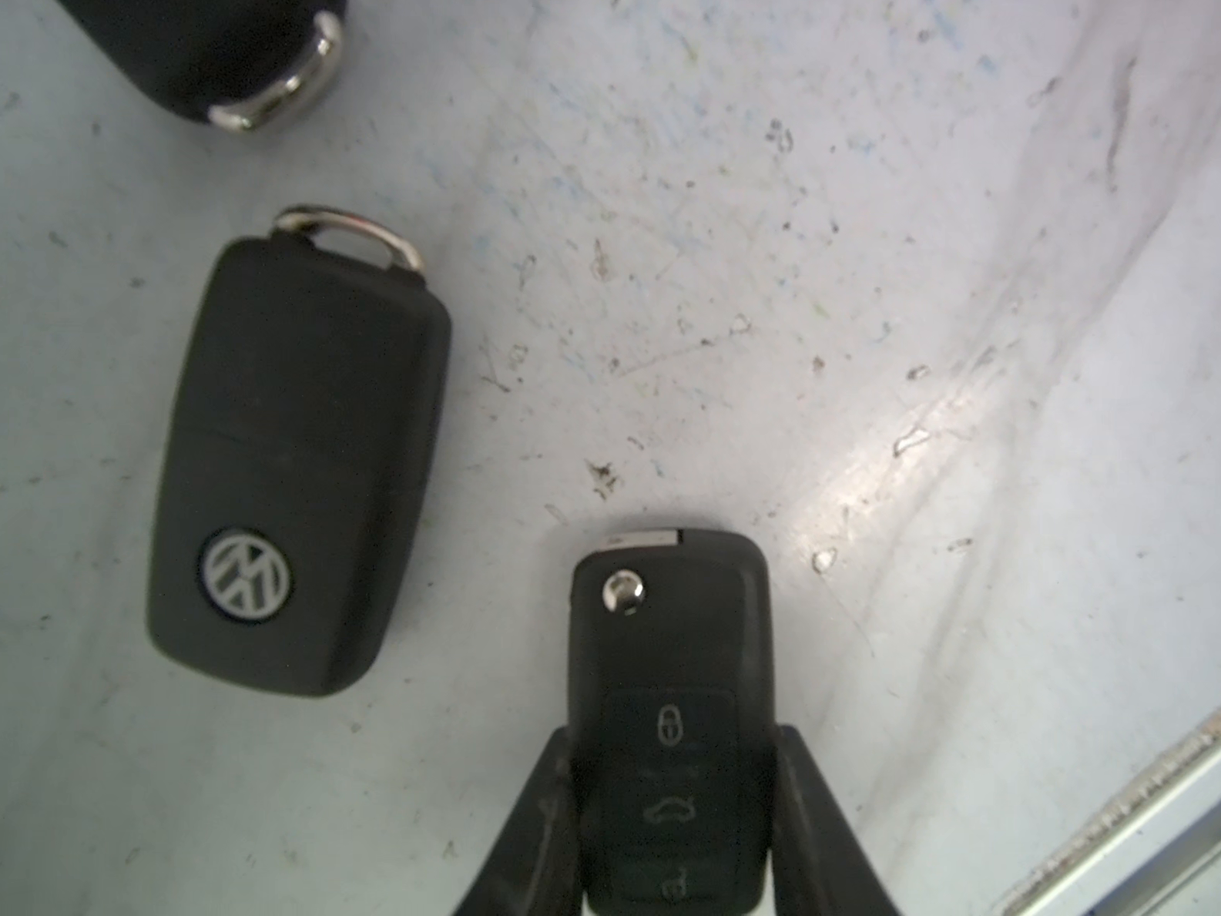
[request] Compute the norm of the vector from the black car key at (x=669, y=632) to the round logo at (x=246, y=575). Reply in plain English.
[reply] The distance separating the black car key and the round logo is roughly 6.1cm.
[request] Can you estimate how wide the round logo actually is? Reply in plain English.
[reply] A gripper closing on the round logo needs an opening of about 1.3cm.
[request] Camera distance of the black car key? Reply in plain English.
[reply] From where the picture was taken, the black car key is about 7.8cm away.
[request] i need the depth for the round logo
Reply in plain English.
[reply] From the viewpoint of this photo, the round logo is 7.3cm away.
